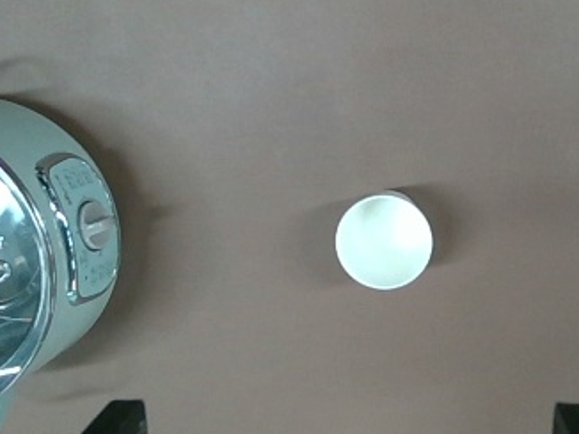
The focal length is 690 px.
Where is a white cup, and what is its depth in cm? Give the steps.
Pixel: (384, 242)
Edge pixels: (353, 205), (414, 278)
Size in the image = √((414 - 353)² + (278 - 205)²) = 95 px
Real size ≈ 7.8 cm
Distance from the camera = focal length · real size / size in the image = 690 · 7.8 / 95 = 56.7 cm
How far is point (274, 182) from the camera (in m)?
0.632
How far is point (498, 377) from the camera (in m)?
0.654
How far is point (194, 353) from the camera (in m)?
0.660
